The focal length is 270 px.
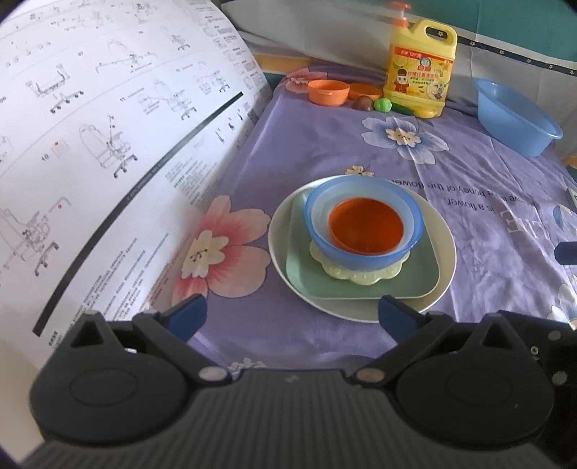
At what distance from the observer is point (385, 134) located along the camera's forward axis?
44.3cm

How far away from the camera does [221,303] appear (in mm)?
235

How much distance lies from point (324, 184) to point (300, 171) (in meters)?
0.112

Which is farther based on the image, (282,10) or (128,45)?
(282,10)

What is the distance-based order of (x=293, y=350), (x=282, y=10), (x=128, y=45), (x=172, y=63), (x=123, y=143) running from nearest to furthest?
(x=293, y=350) → (x=123, y=143) → (x=128, y=45) → (x=172, y=63) → (x=282, y=10)

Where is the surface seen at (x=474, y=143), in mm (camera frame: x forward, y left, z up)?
(445, -386, 186)

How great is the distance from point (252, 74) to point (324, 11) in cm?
25.7

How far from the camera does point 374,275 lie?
8.87 inches

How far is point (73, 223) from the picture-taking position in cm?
20.7

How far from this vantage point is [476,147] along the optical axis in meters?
0.432

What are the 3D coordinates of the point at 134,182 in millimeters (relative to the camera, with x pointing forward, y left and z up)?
(274, 184, 59)

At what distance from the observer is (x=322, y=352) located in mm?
199

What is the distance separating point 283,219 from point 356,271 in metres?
0.095

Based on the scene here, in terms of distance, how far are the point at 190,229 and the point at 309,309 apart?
186 mm

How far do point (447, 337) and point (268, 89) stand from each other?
2.441 feet

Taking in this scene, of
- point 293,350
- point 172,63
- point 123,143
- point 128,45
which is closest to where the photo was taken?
point 293,350

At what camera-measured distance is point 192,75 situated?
398mm

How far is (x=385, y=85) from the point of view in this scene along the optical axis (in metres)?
0.520

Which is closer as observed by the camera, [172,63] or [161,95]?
[161,95]

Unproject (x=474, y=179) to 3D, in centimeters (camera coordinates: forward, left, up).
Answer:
(35.6, -29.8, 8.6)

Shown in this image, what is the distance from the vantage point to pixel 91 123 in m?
0.237

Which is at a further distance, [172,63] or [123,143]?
[172,63]

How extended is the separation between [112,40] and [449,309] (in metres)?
0.571
